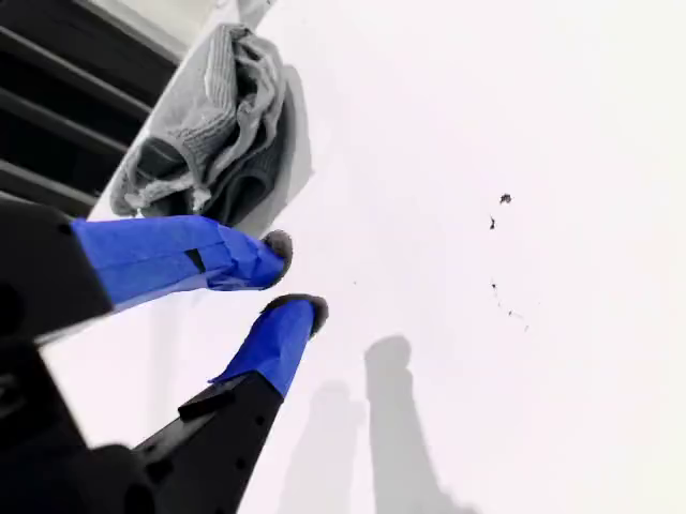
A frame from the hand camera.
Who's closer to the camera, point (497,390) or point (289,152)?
Point (497,390).
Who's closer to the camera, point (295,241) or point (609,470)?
Point (609,470).
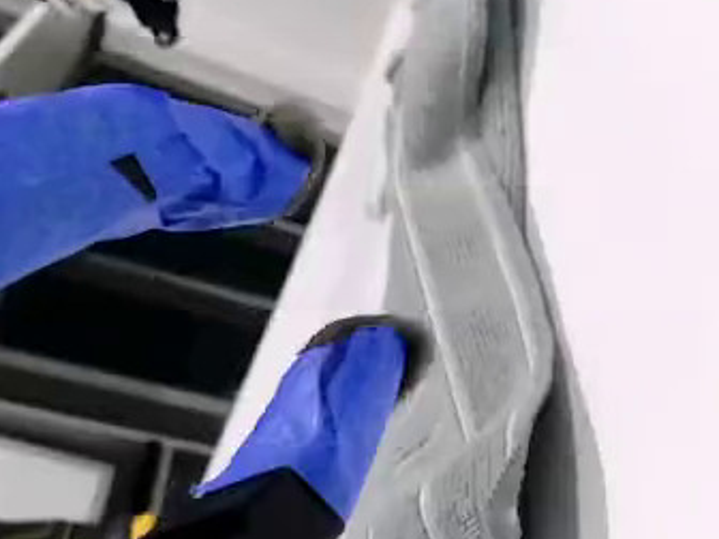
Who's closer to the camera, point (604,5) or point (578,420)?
Point (578,420).
